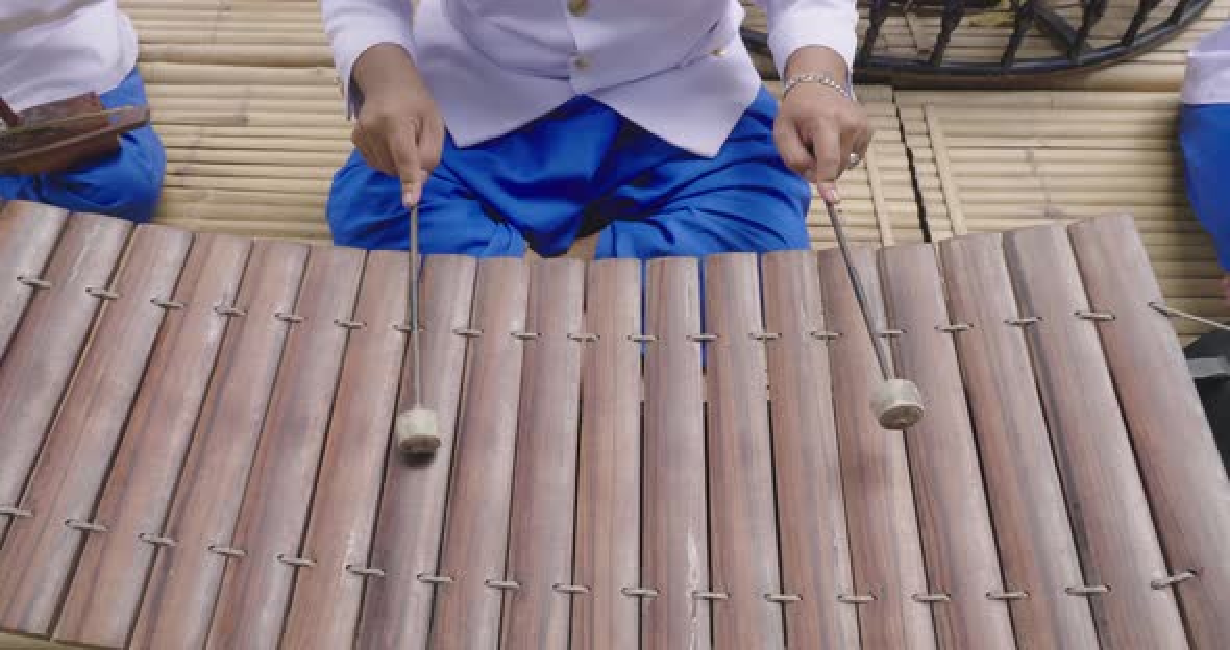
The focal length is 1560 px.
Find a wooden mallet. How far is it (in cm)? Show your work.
Location: (415, 417)
Opposite edges: (413, 205), (417, 455)
Span in pixels = sqrt((417 - 413)^2 + (455 - 205)^2) = 250 px
Physical span: about 24.0 cm
Distance from the camera = focal length * physical span / span in pixels = 1560 * 24.0 / 250 = 149.8 cm
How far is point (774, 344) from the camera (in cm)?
160.4
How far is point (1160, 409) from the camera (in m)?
1.520
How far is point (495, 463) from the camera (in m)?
1.535
